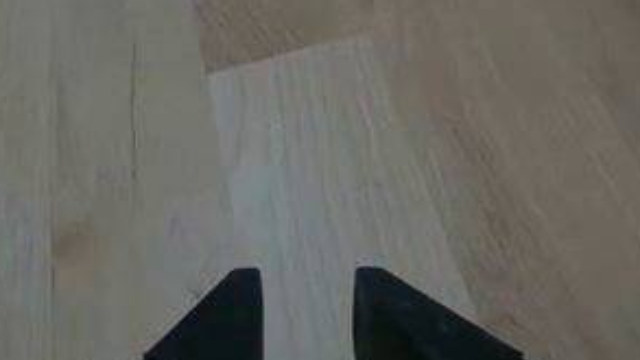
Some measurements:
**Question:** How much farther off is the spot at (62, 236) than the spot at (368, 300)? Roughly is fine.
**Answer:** roughly 0.07 meters

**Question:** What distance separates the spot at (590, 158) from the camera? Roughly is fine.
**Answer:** roughly 0.16 meters

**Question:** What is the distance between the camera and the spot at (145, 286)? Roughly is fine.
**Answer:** roughly 0.15 meters

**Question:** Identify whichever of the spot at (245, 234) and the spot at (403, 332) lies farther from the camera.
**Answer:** the spot at (245, 234)

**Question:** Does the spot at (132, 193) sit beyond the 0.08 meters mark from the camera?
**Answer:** yes

